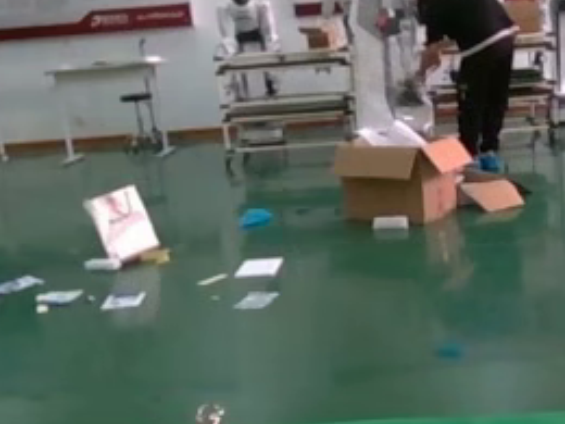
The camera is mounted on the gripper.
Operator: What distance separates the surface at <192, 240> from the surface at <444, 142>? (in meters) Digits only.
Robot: 1.479
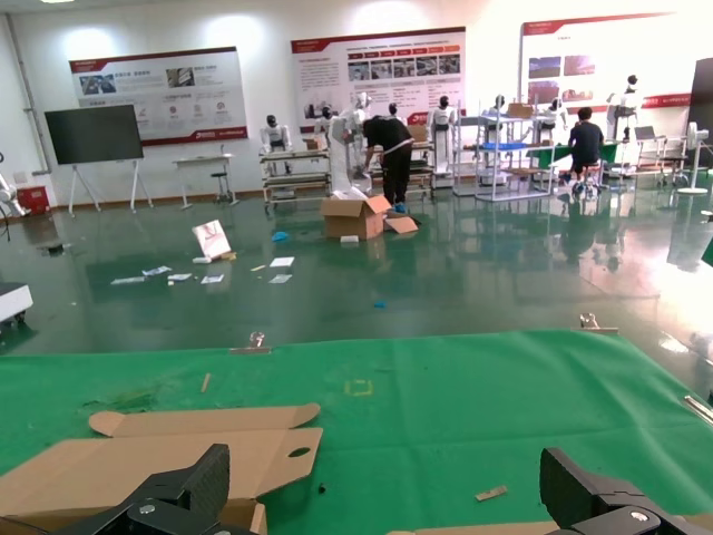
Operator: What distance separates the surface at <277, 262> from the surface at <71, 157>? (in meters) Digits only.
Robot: 3.195
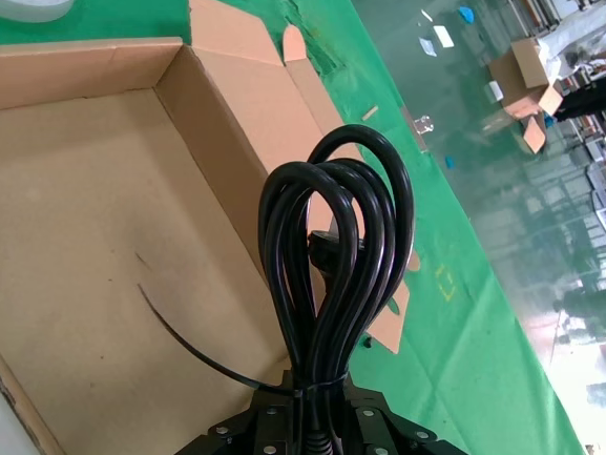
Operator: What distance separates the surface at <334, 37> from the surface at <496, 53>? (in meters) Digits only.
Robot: 4.751
